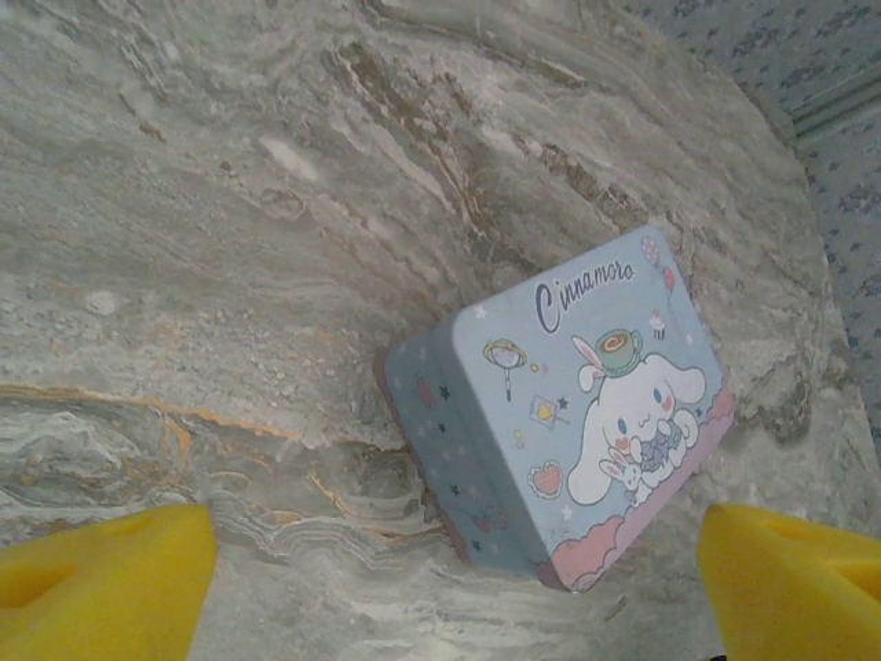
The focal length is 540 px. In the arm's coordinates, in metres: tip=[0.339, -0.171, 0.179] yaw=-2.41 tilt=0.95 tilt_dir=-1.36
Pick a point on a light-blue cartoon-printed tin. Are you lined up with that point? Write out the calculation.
Light-blue cartoon-printed tin: at (565, 402)
Where the gripper would land if lowered vertically: (229, 524)
Error right in the picture ~ 0.119 m
Error up in the picture ~ 0.052 m
Picture right, in the arm's axes = (cos(yaw), sin(yaw)) = (cos(-2.41), sin(-2.41)) = (-0.744, -0.668)
Picture up, in the arm's axes = (-sin(yaw), cos(yaw)) = (0.668, -0.744)
Move = error right * picture right + error up * picture up = 0.119 * (-0.744, -0.668) + 0.052 * (0.668, -0.744) = (-0.054, -0.118) m
Target = tip + move = (0.339, -0.171) + (-0.054, -0.118) = (0.285, -0.289) m
Length of the move = sqrt((-0.054)**2 + (-0.118)**2) = 0.130 m
Lined up (within 0.02 m)? 0.130 >= 0.02, so no
